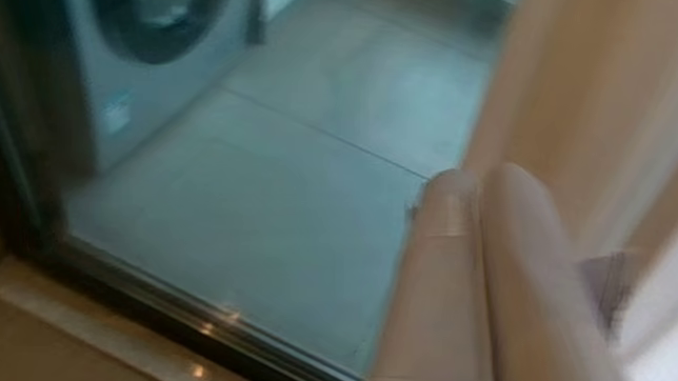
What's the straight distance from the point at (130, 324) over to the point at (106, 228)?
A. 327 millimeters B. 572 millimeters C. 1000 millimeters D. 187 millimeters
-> D. 187 millimeters
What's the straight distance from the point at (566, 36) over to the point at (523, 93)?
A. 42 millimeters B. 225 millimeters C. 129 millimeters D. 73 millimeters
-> A. 42 millimeters
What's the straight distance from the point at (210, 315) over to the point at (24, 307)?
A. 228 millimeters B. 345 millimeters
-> B. 345 millimeters
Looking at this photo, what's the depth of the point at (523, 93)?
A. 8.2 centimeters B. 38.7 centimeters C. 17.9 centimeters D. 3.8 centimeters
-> B. 38.7 centimeters
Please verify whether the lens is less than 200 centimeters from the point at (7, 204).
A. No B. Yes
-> B. Yes
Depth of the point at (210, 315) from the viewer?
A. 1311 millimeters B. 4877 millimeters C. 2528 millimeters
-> A. 1311 millimeters
